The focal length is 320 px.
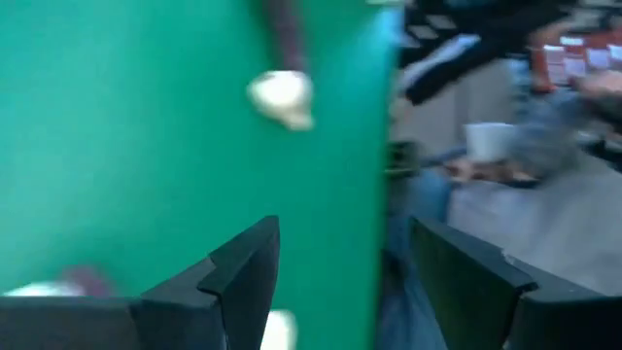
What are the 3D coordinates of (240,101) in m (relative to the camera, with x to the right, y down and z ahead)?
(-0.073, -0.076, 0.316)

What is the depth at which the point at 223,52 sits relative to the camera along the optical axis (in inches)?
12.36

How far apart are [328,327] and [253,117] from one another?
231 mm

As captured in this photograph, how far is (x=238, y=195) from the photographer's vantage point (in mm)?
295

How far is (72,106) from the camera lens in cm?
22.7

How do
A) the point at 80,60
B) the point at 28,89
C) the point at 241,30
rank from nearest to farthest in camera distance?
1. the point at 28,89
2. the point at 80,60
3. the point at 241,30

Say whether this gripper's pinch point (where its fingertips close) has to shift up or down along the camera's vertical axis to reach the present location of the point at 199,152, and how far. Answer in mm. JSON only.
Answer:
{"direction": "up", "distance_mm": 42}

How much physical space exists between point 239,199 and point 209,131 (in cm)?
6.8

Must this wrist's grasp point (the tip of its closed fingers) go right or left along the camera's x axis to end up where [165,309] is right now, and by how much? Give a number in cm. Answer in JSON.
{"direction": "left", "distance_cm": 3.0}

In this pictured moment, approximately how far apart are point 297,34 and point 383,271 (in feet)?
0.977

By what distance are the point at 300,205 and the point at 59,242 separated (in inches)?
7.97

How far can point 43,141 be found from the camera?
21.3 centimetres

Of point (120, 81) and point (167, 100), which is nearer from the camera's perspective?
point (120, 81)

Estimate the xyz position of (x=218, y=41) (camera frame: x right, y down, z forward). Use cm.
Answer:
(-9.5, -13.6, 31.3)

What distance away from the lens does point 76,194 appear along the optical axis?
21.9 cm

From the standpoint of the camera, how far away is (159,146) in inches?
10.23

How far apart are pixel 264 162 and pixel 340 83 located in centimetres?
16.7

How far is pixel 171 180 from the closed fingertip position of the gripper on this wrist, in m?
0.199

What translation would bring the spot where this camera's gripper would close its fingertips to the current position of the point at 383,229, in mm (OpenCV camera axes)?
(81, 49, 301)

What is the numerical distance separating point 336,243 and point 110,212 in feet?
0.731

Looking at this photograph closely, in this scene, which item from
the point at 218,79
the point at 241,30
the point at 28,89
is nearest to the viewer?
the point at 28,89

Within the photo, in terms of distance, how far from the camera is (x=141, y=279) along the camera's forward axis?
9.20 inches

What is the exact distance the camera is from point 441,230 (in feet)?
0.289

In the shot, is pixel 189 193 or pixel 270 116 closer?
pixel 189 193

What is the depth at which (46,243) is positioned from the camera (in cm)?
20.4

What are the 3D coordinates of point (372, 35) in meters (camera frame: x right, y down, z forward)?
(0.091, -0.219, 0.482)

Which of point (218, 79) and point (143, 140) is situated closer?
point (143, 140)
